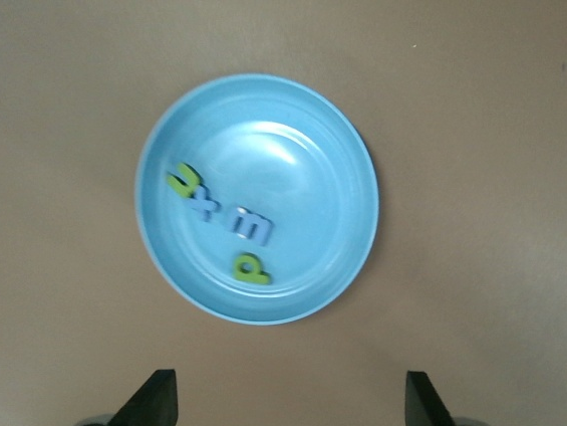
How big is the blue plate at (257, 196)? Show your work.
Physical span ≈ 19.9 cm
Opposite edges: (256, 74), (256, 324)
Apparent span = 324 − 74 = 250 px
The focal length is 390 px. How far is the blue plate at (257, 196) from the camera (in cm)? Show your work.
Depth = focal length × physical span ÷ apparent span = 390 × 19.9 ÷ 250 = 31.0 cm
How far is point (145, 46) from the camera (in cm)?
32.6
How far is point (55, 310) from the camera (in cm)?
38.2
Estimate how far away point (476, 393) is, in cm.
34.3
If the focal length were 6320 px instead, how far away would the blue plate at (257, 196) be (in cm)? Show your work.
Depth = focal length × physical span ÷ apparent span = 6320 × 19.9 ÷ 250 = 503.1 cm
